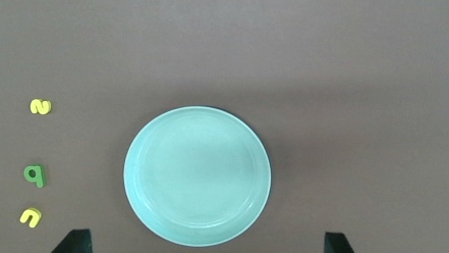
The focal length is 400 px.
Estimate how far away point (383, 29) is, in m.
0.527
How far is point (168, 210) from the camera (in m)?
0.558
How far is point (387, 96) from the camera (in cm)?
54.1
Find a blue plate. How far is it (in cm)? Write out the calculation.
Pixel: (198, 170)
Edge pixels: (124, 176), (270, 176)
Span in the image = 270 - 124 = 146 px
Physical span ~ 19.6 cm
Depth = focal length * physical span / span in the image = 400 * 19.6 / 146 = 53.7 cm
